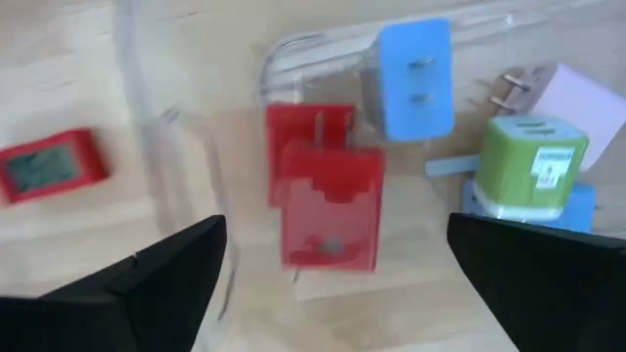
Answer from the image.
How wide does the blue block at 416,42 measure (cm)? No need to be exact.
3

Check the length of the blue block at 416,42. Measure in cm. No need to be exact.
5

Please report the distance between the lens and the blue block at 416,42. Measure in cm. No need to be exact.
12

